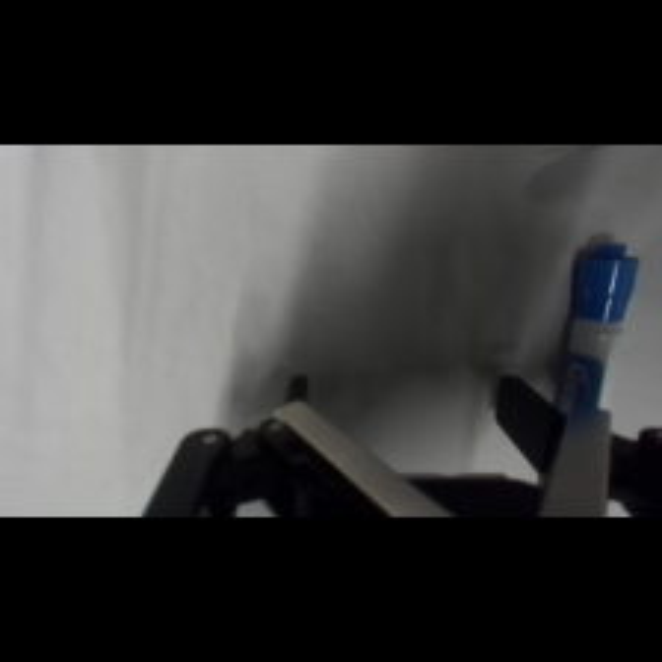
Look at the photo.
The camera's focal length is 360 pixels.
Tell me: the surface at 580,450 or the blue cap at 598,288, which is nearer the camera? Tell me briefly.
The surface at 580,450 is the nearer one.
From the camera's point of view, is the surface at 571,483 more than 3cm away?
Yes.
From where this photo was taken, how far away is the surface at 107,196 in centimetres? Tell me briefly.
I'd estimate 14.7cm.
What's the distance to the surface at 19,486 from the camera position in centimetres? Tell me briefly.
The surface at 19,486 sits about 18.5cm away.
